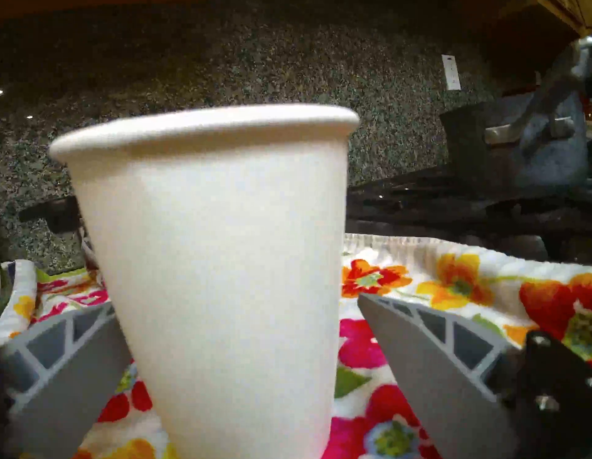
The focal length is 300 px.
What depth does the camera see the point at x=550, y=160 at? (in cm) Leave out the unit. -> 24.6
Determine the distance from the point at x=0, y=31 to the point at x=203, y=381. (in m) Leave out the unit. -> 0.664
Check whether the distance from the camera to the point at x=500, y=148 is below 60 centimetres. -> yes
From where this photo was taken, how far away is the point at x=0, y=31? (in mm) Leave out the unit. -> 342
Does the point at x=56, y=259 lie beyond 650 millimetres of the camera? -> no
